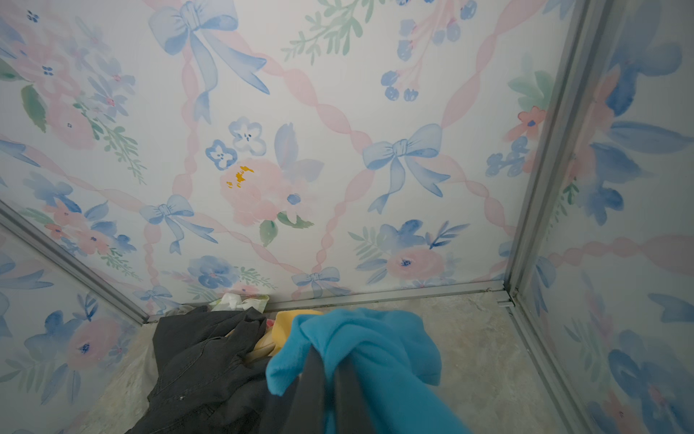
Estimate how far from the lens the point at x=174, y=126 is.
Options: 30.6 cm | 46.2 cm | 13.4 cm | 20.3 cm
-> 46.2 cm
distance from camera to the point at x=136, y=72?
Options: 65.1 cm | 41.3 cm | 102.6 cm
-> 41.3 cm
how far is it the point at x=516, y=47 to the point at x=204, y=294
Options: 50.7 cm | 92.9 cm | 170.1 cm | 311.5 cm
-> 92.9 cm
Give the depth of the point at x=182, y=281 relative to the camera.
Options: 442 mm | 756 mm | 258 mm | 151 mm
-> 756 mm
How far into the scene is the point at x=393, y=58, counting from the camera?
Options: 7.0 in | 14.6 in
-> 14.6 in
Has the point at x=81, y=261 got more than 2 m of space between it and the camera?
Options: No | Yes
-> No
